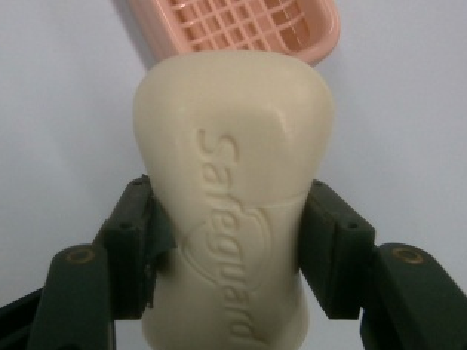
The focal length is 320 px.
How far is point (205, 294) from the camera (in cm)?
8.4
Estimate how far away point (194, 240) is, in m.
0.082
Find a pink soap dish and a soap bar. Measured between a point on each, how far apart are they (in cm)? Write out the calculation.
Pink soap dish: pixel (291, 27), depth ≈ 17.6 cm
Soap bar: pixel (233, 107), depth ≈ 7.4 cm
Gap across the image ≈ 7.9 cm
Depth gap = 17.6 − 7.4 = 10.2 cm
Straight-line distance = √(gap across the image² + depth gap²) = √(7.9² + 10.2²) = 12.9 cm
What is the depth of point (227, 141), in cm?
7.6
